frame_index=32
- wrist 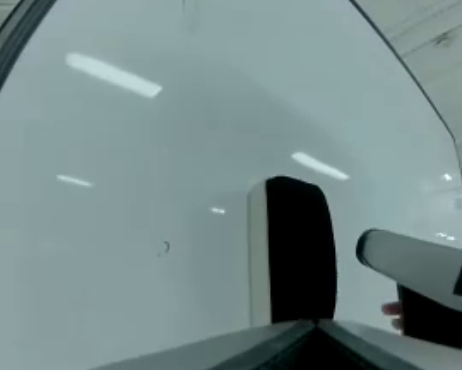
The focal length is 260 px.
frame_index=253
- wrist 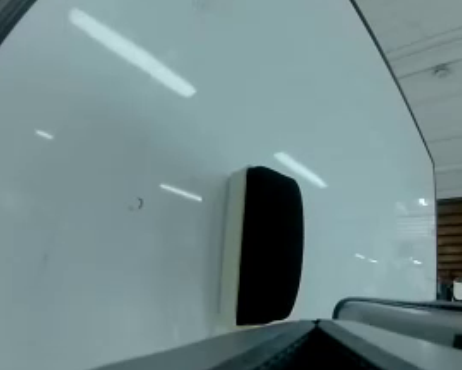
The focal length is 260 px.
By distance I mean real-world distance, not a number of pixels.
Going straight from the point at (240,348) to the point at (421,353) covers 5 cm.
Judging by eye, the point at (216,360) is 6 cm from the camera.
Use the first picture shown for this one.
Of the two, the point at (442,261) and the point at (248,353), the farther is the point at (442,261).
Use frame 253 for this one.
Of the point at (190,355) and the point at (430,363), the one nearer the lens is the point at (430,363).
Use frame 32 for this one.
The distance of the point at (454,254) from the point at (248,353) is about 10 cm.
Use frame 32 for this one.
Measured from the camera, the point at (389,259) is 10 cm away.
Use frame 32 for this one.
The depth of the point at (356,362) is 5 cm.
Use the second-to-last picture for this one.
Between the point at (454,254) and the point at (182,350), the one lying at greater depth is the point at (454,254).
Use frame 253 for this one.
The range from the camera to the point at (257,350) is 6 cm.
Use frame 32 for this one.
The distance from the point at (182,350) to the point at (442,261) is 11 cm.
